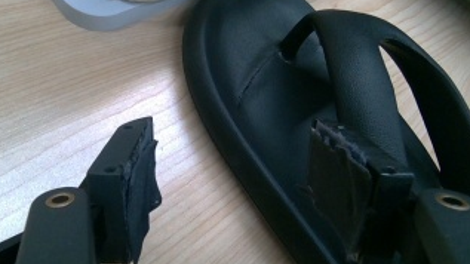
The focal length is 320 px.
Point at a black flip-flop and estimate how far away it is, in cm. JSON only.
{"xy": [283, 61], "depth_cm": 19.0}
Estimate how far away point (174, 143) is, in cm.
16.6
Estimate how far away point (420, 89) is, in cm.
17.5
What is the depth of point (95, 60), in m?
0.169
